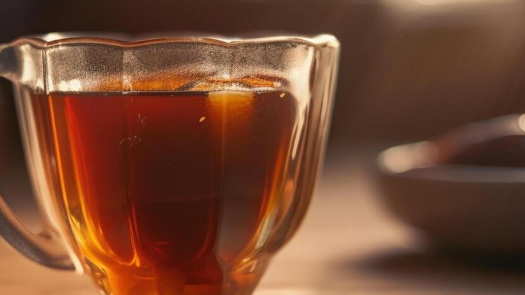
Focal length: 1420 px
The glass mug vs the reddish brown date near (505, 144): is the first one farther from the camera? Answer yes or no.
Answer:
no
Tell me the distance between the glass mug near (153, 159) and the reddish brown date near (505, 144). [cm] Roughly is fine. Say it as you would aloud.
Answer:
fifteen centimetres
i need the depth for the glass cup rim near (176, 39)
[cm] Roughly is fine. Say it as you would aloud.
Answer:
thirty-five centimetres
